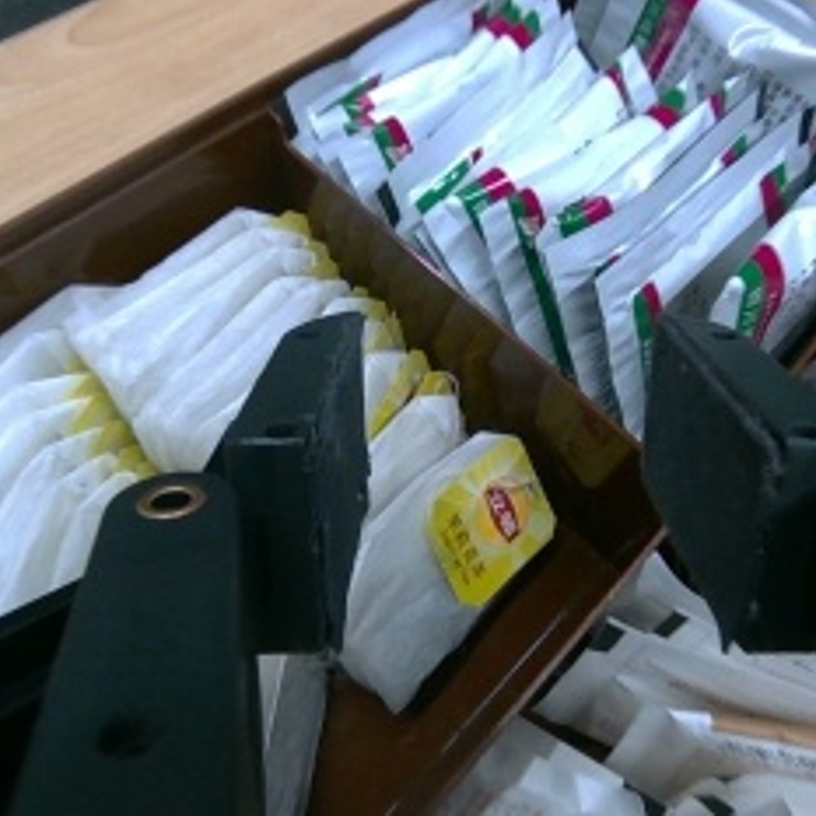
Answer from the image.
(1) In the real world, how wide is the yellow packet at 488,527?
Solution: 3.0 cm
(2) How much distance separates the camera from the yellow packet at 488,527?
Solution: 16.4 cm
